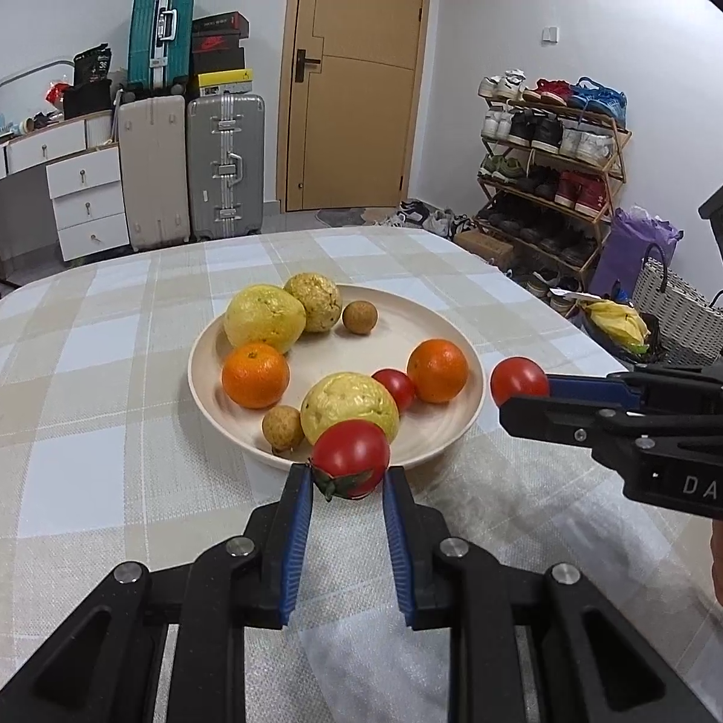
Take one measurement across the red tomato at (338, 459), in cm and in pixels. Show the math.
Physical span ≈ 2.5 cm
Endpoints: (310, 460), (389, 458)
Span in the image = √((389 − 310)² + (460 − 458)²) = 79 px
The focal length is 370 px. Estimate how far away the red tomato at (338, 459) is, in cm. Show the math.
Distance = focal length × physical span / span in the image = 370 × 2.5 / 79 = 11.7 cm
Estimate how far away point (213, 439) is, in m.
0.236
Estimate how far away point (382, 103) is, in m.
2.017
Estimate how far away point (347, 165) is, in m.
2.261
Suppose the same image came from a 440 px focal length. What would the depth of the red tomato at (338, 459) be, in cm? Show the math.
Distance = focal length × physical span / span in the image = 440 × 2.5 / 79 = 13.9 cm
